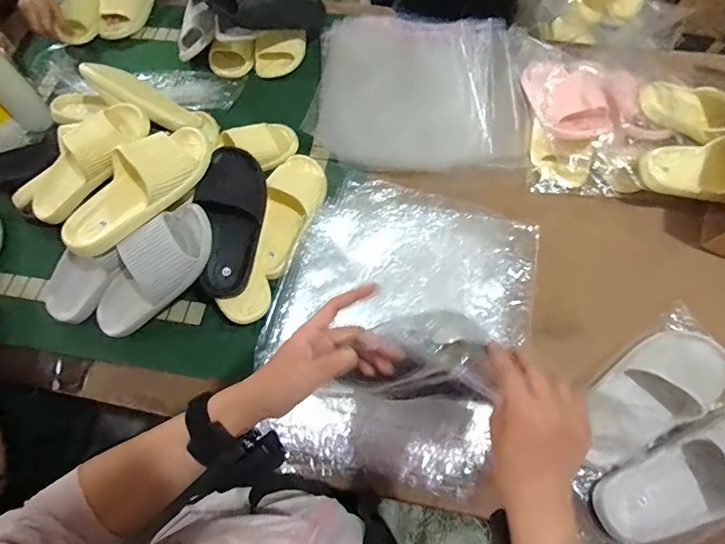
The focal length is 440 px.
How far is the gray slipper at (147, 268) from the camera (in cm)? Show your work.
Edge pixels: (96, 316), (209, 220)
Physical span parallel to the image plane ≈ 23.3 cm
Span in the image = √((209 − 96)² + (316 − 220)²) = 148 px
Distance from the camera = focal length × physical span ÷ span in the image = 440 × 23.3 ÷ 148 = 69.3 cm
